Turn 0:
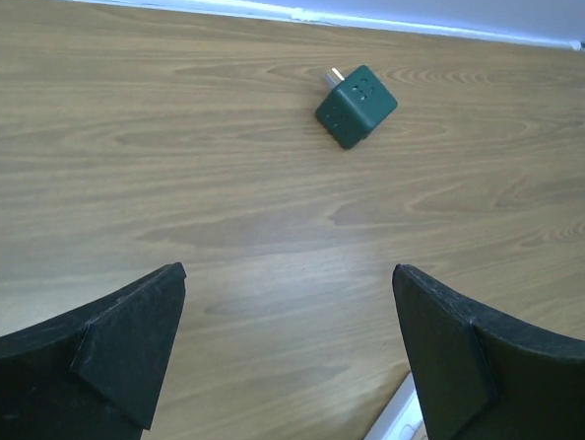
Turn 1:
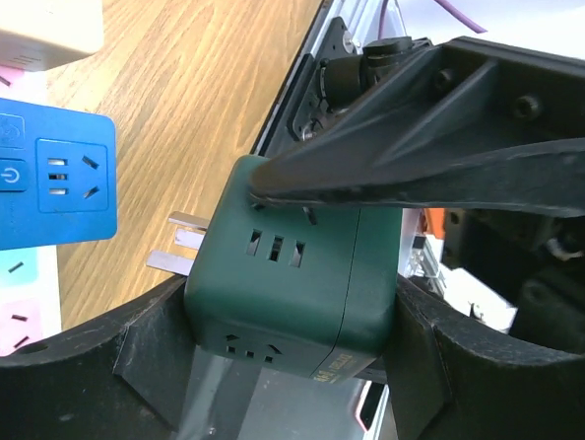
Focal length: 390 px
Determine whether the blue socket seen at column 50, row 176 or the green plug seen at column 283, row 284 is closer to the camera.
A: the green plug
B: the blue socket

A

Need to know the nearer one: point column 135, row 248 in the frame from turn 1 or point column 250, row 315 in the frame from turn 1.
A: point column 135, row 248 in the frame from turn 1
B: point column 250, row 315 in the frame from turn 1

B

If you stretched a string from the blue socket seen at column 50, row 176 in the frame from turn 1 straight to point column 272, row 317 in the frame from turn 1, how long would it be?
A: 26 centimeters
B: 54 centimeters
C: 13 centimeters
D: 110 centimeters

C

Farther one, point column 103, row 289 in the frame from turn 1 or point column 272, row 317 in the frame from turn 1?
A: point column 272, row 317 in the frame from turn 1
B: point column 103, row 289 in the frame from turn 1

B

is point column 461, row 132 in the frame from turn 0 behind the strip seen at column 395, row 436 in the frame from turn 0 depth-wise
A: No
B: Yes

B

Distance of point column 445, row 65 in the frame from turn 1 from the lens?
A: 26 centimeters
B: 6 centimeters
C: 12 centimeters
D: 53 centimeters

C

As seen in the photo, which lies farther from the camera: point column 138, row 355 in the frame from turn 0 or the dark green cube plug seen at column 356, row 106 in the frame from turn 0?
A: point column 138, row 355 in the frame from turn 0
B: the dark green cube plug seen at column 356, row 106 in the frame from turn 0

B

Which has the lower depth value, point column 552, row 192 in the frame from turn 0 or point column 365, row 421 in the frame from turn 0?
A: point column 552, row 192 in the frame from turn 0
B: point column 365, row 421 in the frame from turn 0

B

